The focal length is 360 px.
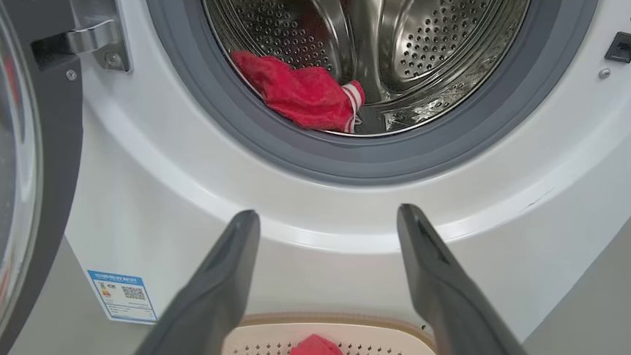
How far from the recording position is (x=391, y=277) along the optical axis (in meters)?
0.399

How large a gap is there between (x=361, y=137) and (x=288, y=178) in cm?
8.4

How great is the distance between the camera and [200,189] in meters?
0.343

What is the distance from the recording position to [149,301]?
1.462 feet

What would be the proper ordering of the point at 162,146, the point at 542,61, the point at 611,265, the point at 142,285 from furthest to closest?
the point at 611,265
the point at 142,285
the point at 162,146
the point at 542,61

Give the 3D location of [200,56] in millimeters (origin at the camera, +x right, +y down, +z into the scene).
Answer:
(-87, -92, 272)

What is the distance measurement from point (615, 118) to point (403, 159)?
17.5 centimetres

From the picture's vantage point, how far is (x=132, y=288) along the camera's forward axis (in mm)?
430

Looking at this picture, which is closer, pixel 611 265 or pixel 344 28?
pixel 344 28

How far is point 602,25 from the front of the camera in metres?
0.235

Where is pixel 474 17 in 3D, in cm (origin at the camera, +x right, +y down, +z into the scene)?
(22.5, -22.7, 47.9)

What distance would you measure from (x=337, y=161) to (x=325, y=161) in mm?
11

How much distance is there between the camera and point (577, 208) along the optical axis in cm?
32.0

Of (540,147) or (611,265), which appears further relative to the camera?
(611,265)

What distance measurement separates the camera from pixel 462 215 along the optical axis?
348 mm

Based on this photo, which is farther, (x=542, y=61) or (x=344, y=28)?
(x=344, y=28)

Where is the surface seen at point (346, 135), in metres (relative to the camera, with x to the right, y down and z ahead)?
(0.032, -0.042, 0.360)

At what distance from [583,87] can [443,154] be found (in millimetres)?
120

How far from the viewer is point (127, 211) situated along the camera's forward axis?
1.148 ft

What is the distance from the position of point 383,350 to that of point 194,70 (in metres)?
0.363

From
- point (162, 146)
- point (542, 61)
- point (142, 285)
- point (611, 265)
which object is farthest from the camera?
point (611, 265)

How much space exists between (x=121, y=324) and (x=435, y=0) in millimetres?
622

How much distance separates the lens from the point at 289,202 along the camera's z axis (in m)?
0.358
